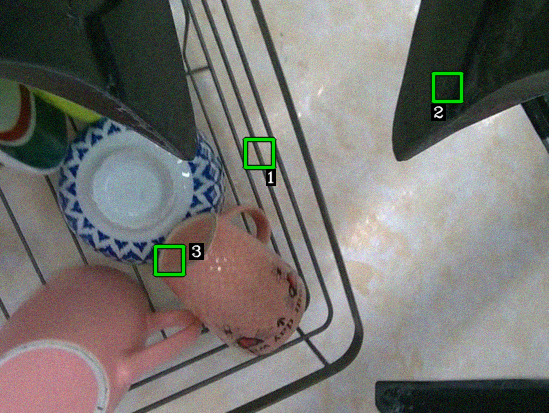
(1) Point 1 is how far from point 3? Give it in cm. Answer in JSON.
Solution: {"result_cm": 13.5}
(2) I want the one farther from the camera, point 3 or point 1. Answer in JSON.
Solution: {"result": "point 1"}
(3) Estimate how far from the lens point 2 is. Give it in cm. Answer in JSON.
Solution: {"result_cm": 9.4}
